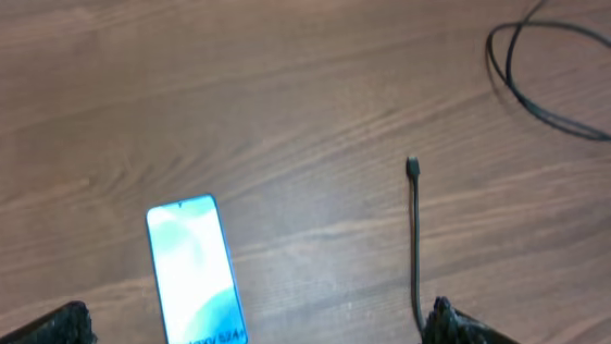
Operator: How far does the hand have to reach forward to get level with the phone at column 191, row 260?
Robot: The phone at column 191, row 260: 0.219 meters.
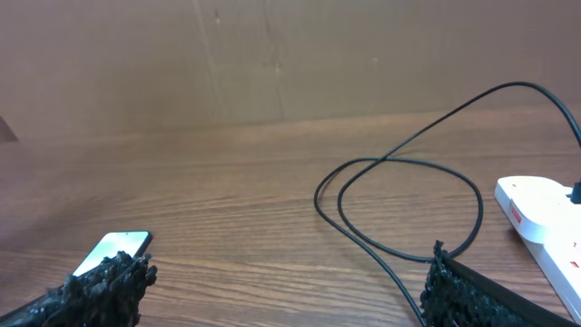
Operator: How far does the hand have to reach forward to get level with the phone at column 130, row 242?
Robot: The phone at column 130, row 242: 0.240 meters.
